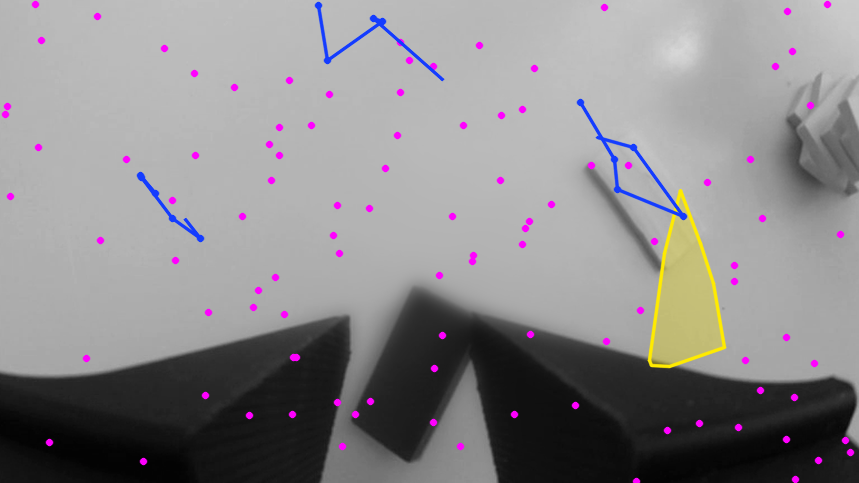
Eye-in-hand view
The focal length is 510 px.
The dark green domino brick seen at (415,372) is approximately 2.3 cm in width.
